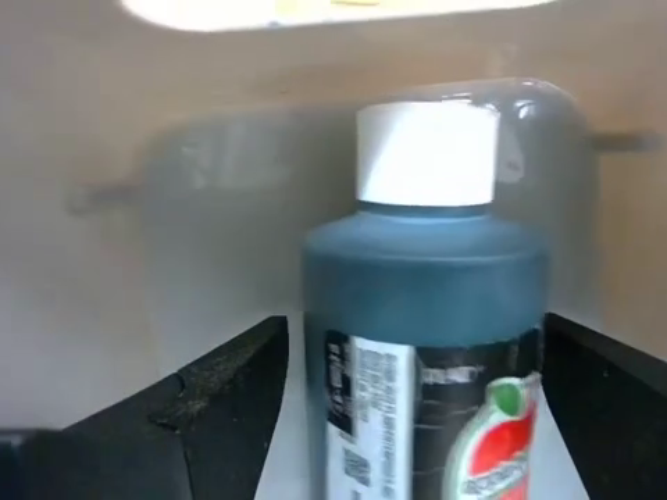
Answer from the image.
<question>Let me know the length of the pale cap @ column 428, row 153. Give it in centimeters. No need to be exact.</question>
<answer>It's about 3 centimeters long.</answer>
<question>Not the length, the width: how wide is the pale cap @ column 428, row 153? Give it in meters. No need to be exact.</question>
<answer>Somewhere near 0.02 meters.</answer>
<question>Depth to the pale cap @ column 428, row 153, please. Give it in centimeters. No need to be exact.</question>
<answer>Roughly 8 centimeters.</answer>
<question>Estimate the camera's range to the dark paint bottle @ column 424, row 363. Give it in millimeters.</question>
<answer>It's 76 millimeters away.</answer>
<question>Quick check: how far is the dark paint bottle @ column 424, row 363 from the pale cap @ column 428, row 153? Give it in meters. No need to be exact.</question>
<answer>It comes to 0.04 meters.</answer>
